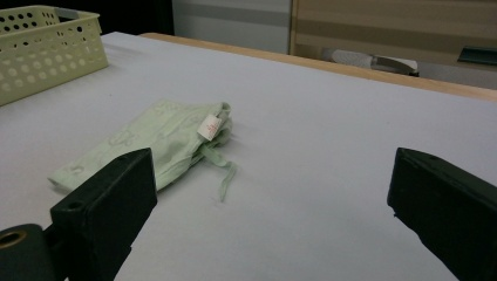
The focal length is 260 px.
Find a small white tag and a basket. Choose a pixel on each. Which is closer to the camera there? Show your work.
Small white tag: pixel (208, 129), depth ≈ 22.1 cm
Basket: pixel (52, 52), depth ≈ 36.5 cm
Compare the depths: 22.1 < 36.5
Answer: small white tag
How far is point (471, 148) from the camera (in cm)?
23.9
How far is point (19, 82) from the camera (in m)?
0.346
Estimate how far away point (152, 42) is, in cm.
55.1
